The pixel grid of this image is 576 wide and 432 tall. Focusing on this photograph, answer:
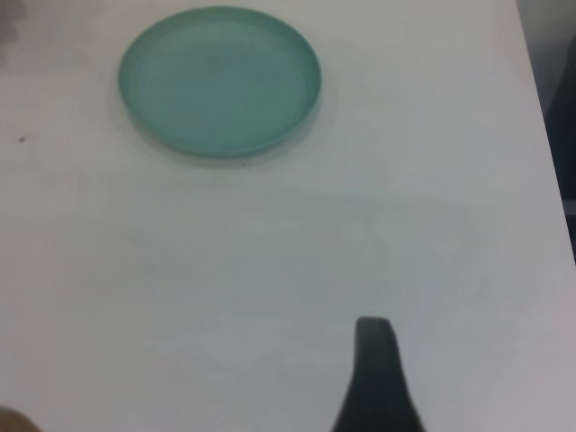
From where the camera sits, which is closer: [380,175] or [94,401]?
[94,401]

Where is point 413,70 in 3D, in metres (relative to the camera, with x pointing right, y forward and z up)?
(0.143, 0.604, 0.165)

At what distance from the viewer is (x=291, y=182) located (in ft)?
1.71

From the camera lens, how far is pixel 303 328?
1.468 ft

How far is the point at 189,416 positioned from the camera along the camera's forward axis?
0.41 metres

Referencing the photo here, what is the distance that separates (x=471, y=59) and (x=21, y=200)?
489mm

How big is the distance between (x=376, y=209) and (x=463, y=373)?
0.16 m

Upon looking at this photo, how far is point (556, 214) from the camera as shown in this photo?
1.689ft

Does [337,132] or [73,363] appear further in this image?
[337,132]

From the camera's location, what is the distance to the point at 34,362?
42.5cm

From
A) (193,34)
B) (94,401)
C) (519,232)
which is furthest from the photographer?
(193,34)

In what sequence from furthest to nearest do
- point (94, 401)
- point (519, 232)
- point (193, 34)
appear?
1. point (193, 34)
2. point (519, 232)
3. point (94, 401)

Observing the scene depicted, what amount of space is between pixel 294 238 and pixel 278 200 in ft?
0.14

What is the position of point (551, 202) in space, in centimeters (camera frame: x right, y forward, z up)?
(25.3, 52.2, 1.8)

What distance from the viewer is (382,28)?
63.7 cm

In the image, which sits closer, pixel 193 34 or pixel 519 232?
pixel 519 232

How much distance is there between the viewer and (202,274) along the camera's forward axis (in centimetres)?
46.8

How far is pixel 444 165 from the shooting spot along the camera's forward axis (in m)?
0.54

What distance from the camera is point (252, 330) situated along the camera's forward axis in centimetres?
44.5

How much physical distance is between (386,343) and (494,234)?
0.42 meters

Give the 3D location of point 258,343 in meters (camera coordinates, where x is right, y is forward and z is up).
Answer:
(-0.020, 0.439, -0.099)

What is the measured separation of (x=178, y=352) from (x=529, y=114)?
1.403 ft

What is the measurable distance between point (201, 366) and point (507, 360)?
0.24m
